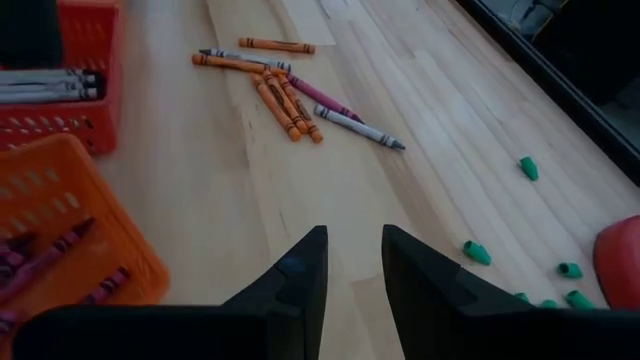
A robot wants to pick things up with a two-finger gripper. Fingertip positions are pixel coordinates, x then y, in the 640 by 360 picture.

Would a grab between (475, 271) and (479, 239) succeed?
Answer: Yes

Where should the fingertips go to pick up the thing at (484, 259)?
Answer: [[474, 273], [476, 237]]

